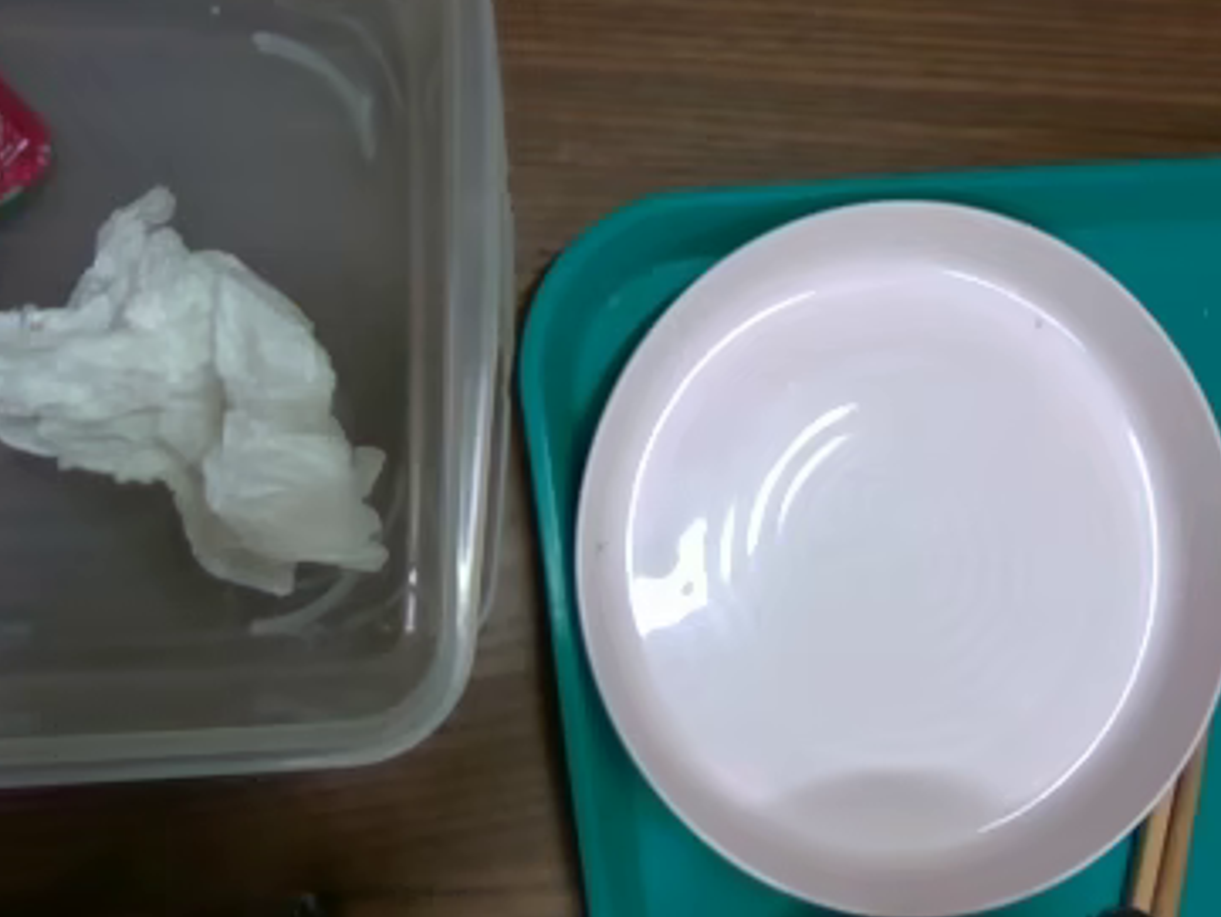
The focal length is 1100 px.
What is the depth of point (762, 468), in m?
0.292
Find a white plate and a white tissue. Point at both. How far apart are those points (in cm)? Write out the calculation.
White plate: pixel (914, 519), depth ≈ 30.3 cm
White tissue: pixel (153, 384), depth ≈ 22.6 cm
Offset across the image ≈ 17.3 cm
Depth offset = 30.3 − 22.6 = 7.7 cm
Straight-line distance = √(offset across the image² + depth offset²) = √(17.3² + 7.7²) = 18.9 cm
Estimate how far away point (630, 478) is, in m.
0.279
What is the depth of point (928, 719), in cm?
30.2
